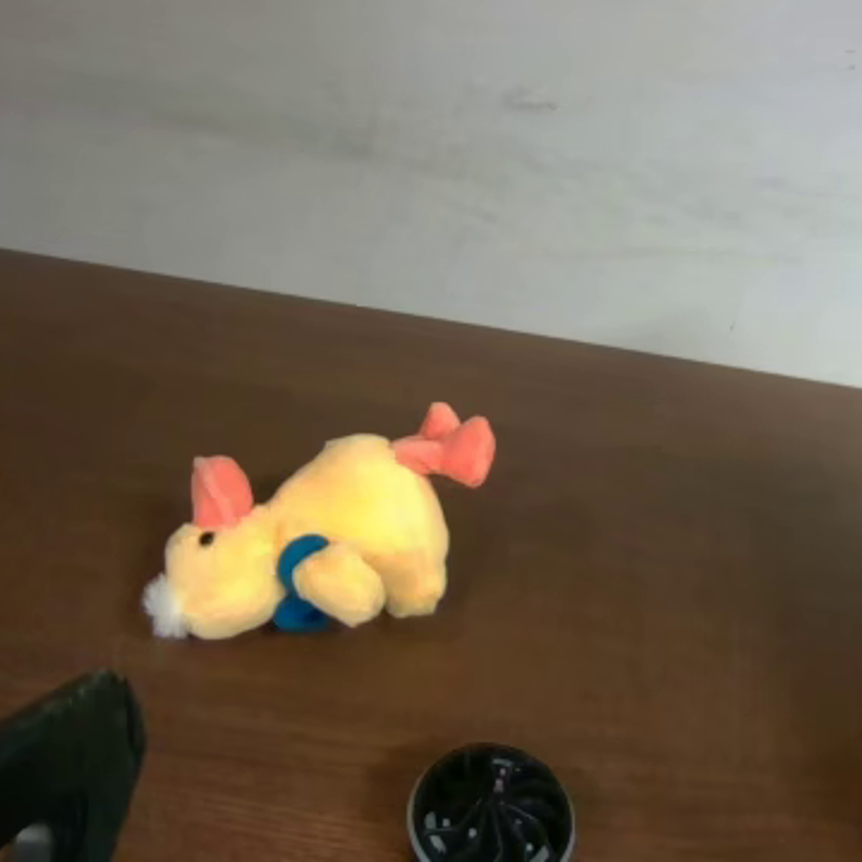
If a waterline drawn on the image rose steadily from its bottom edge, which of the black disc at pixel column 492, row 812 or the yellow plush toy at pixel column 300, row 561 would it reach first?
The black disc.

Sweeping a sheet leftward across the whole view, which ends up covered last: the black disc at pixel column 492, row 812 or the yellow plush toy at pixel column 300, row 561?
The yellow plush toy.

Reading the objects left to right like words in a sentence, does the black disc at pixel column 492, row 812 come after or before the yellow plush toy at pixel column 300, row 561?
After.

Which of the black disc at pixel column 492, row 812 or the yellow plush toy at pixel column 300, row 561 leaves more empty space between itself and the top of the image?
The black disc.

